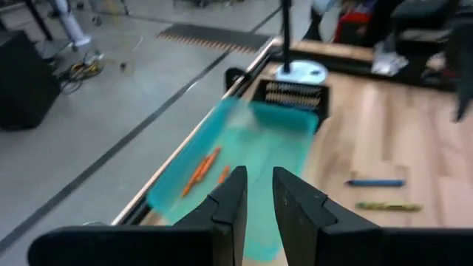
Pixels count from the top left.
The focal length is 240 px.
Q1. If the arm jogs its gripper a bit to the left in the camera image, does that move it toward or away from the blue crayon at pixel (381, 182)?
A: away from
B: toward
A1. A

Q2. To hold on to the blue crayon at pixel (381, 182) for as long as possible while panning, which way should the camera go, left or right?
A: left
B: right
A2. B

